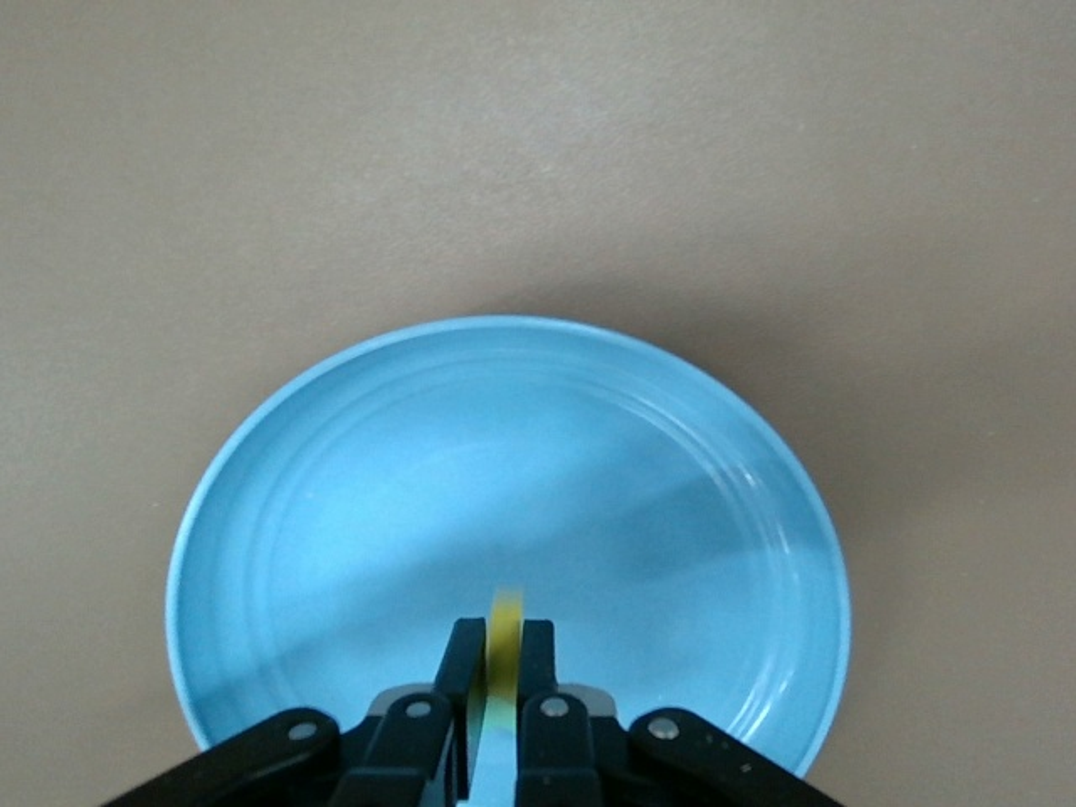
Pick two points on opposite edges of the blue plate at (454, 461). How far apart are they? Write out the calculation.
True size ≈ 18.1 cm
Edge pixels: (184, 522), (839, 554)
Size in pixels = sqrt((839 - 184)^2 + (554 - 522)^2) = 656 px
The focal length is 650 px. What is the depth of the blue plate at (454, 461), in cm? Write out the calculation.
Distance = focal length * true size / size in pixels = 650 * 18.1 / 656 = 17.9 cm
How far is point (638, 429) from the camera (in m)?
0.188
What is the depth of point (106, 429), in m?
0.197
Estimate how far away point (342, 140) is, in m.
0.178
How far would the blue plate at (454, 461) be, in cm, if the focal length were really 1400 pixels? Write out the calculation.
Distance = focal length * true size / size in pixels = 1400 * 18.1 / 656 = 38.6 cm
